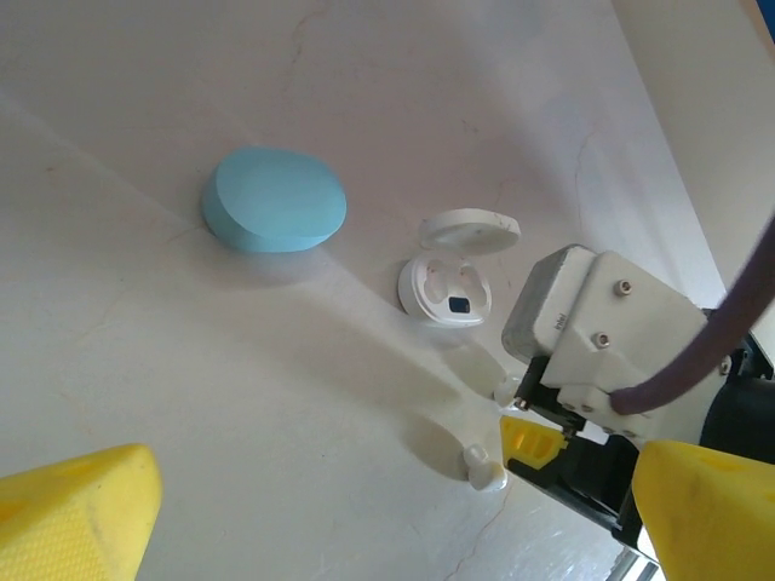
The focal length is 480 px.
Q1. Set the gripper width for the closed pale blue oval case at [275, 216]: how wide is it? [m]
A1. 0.059 metres

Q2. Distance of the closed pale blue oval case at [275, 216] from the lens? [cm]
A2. 18.9 centimetres

